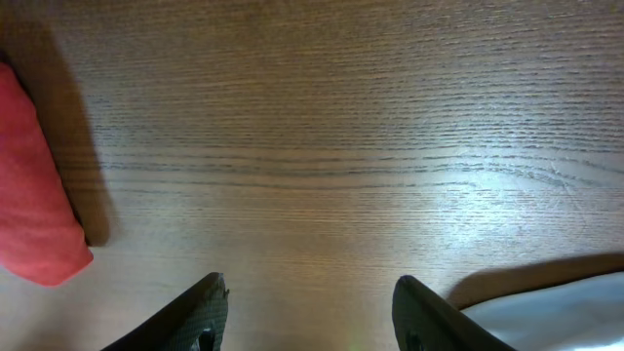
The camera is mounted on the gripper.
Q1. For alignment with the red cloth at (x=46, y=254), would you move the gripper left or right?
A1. Left.

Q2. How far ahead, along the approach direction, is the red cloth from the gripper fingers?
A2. 11.2 cm.

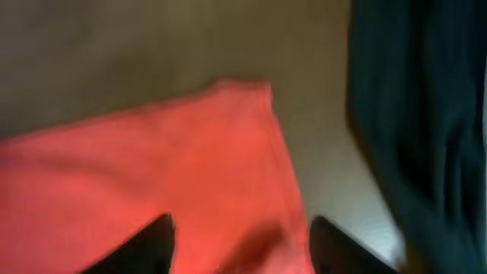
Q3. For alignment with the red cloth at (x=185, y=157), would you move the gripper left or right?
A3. Left.

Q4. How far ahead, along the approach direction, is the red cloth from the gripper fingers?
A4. 15.3 cm.

